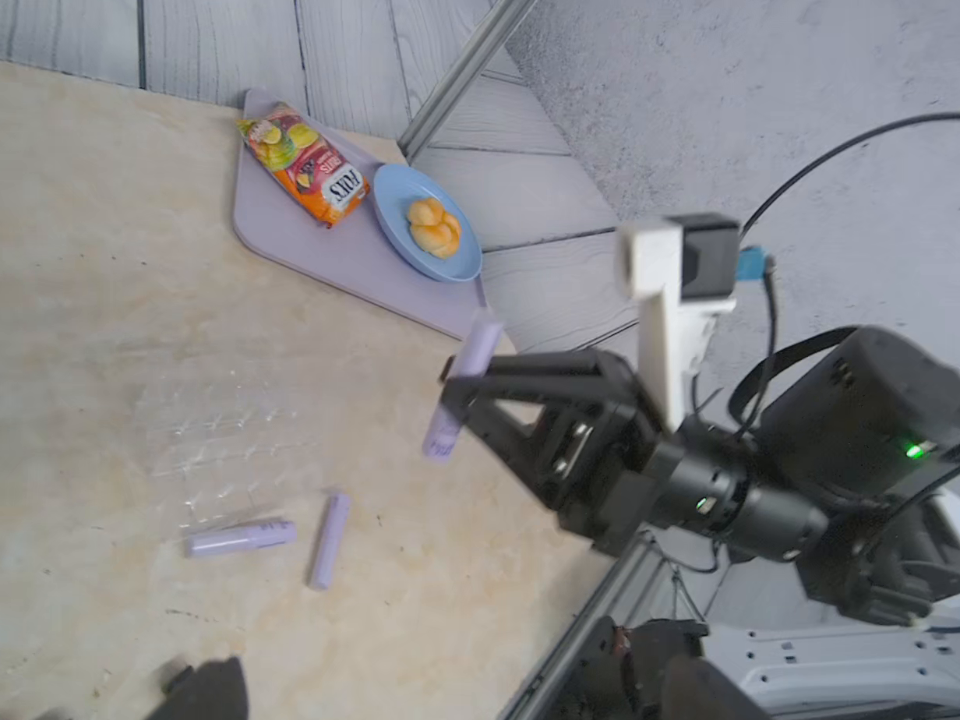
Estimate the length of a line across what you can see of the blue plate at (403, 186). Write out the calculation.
Actual span: about 20.0 cm
Edge pixels: (375, 175), (476, 276)
Span in pixels = sqrt((476 - 375)^2 + (276 - 175)^2) = 143 px
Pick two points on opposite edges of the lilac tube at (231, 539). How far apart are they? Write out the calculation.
Actual span: about 7.9 cm
Edge pixels: (188, 546), (295, 530)
Span in pixels = sqrt((295 - 188)^2 + (546 - 530)^2) = 108 px
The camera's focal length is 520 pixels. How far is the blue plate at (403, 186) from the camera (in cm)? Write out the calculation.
Distance = focal length * actual span / span in pixels = 520 * 20.0 / 143 = 72.7 cm
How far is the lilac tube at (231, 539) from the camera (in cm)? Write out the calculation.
Distance = focal length * actual span / span in pixels = 520 * 7.9 / 108 = 38.0 cm
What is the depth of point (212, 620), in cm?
36.3
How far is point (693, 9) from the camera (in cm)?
65.4
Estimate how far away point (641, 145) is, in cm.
72.5
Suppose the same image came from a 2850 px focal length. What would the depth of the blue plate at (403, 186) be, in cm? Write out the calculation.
Distance = focal length * actual span / span in pixels = 2850 * 20.0 / 143 = 398.6 cm
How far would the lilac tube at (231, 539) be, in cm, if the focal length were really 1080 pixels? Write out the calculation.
Distance = focal length * actual span / span in pixels = 1080 * 7.9 / 108 = 79.0 cm
